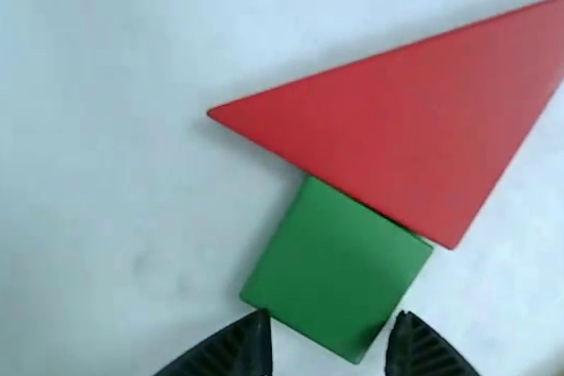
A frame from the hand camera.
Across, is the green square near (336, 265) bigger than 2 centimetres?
yes

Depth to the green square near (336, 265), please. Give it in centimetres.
roughly 12.5 centimetres

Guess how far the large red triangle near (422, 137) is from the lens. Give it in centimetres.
roughly 11.9 centimetres

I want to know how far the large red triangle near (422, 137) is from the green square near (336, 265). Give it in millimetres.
roughly 38 millimetres

